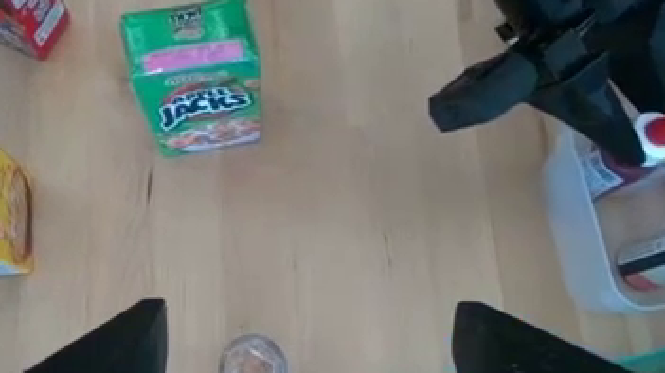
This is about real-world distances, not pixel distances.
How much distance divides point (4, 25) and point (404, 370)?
0.367 meters

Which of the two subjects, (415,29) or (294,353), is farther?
(415,29)

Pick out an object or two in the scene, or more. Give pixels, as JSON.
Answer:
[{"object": "small glass jar", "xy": [252, 368]}]

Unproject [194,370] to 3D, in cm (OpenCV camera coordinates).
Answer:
(-9.1, 12.0, 39.0)

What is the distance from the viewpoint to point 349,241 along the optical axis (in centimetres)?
43.1

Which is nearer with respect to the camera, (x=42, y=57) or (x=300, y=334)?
(x=300, y=334)

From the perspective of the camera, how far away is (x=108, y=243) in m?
0.412

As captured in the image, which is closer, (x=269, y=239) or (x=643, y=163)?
(x=643, y=163)

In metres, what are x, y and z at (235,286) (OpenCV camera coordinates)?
(-0.066, 0.068, 0.412)

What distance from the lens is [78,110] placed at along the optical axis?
44.3 centimetres

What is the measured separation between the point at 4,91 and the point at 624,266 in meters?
0.457

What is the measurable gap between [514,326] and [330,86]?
38.8 cm

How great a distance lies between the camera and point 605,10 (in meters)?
0.334

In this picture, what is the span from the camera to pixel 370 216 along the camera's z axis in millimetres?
438

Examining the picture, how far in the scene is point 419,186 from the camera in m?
0.450

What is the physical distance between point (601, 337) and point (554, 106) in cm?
17.3

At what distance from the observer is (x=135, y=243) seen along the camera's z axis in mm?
414

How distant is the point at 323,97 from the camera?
1.529 ft
